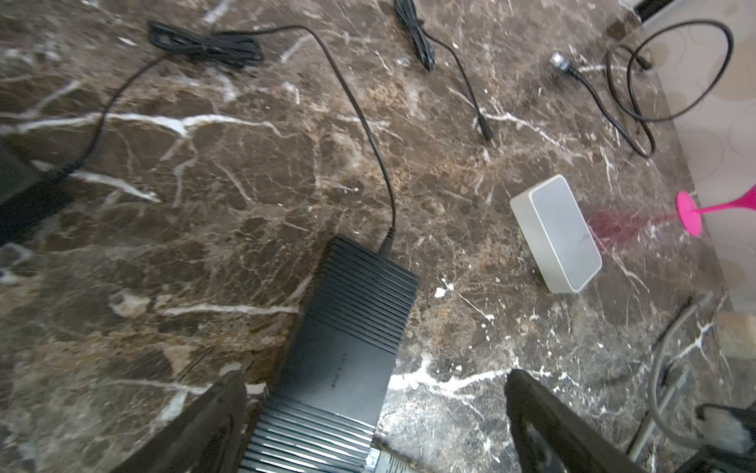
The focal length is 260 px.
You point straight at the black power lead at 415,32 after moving 1.7 inches to the right and 5.4 inches up.
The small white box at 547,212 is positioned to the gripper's right.
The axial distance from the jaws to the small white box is 7.1 inches.
